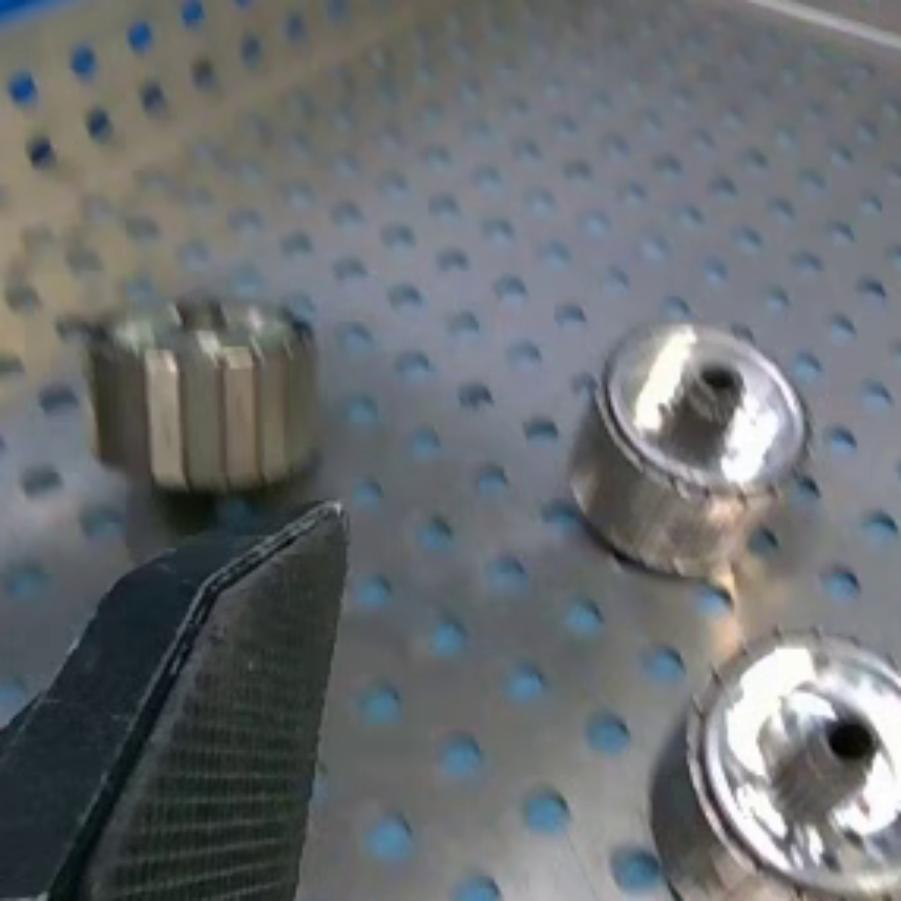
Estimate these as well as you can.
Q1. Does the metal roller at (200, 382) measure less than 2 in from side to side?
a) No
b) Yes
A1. b)

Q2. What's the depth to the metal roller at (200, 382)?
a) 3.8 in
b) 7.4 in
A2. b)

